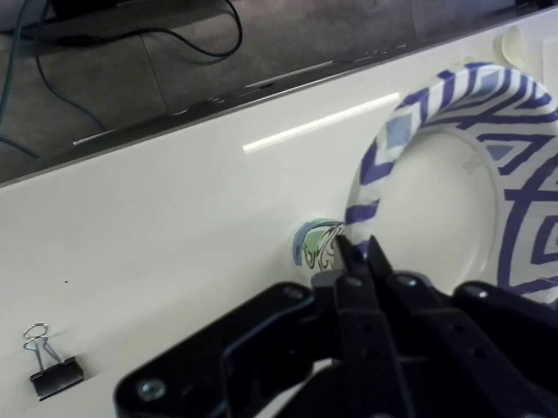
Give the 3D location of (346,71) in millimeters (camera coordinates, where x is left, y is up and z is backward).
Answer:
(-66, 134, -415)

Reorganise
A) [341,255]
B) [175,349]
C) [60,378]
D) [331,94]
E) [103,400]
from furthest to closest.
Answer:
[331,94], [103,400], [60,378], [341,255], [175,349]

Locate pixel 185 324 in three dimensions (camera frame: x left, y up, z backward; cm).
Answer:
(8.3, -10.3, -37.9)

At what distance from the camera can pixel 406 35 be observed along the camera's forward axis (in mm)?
1482

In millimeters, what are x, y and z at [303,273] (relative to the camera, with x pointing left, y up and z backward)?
(-23, -61, -403)

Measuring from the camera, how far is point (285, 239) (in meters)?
0.409

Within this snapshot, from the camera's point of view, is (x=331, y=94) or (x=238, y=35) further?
(x=238, y=35)

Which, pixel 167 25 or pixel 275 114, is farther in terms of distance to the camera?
pixel 167 25

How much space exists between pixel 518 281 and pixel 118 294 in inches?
11.33

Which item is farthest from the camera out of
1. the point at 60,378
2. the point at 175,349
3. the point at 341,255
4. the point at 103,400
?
the point at 103,400

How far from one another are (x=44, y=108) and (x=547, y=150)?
3.668ft

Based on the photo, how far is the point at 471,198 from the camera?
21.1cm

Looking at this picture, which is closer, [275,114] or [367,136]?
[275,114]

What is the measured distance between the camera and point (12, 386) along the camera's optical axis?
0.326m

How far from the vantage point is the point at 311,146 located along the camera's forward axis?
0.404 m

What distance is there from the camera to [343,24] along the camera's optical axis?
137.0cm

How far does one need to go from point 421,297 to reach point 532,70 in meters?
0.520

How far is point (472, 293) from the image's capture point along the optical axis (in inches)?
4.70

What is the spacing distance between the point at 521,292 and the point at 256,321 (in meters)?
0.164

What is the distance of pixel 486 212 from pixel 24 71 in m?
1.114

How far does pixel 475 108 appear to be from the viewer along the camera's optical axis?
18.0 cm

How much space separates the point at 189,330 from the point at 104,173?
15.5 cm

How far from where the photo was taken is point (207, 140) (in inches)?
14.17
